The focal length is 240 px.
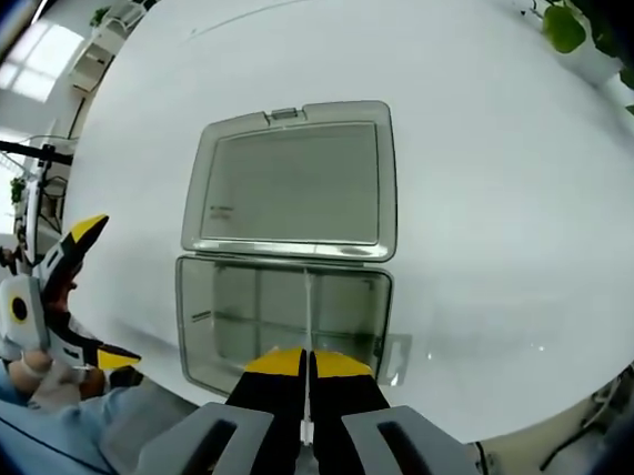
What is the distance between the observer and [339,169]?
0.529 feet

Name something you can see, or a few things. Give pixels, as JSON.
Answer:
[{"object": "thin clear divider", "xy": [308, 305]}]

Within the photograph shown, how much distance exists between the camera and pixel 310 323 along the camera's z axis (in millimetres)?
183

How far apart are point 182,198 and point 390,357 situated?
0.257 m

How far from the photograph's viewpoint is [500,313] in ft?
0.477

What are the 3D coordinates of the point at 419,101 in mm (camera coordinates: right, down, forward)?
(93, -123, 172)

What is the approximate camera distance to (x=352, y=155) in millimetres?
159

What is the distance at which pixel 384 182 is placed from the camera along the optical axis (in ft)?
0.487

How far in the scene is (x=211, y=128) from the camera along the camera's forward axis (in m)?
0.184

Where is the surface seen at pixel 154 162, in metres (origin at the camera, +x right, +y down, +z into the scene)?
(-0.212, -0.101, 0.246)

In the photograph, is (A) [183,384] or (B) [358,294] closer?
(B) [358,294]

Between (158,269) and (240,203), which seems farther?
(158,269)

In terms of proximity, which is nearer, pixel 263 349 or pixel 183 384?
pixel 263 349

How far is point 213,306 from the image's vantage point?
0.679 feet

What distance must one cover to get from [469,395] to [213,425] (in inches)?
8.50

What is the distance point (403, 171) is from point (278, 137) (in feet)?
0.339

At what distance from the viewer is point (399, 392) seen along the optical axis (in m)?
0.161

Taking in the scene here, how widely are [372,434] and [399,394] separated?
0.152 meters
